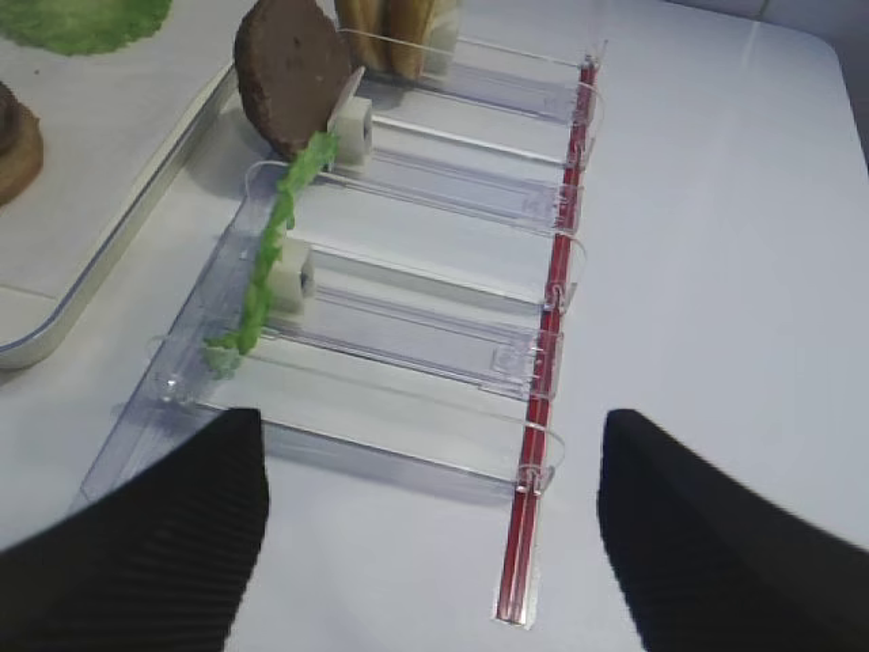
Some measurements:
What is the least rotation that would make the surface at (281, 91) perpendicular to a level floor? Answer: 28°
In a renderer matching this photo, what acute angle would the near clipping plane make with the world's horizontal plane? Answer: 35°
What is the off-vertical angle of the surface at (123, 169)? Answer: 89°
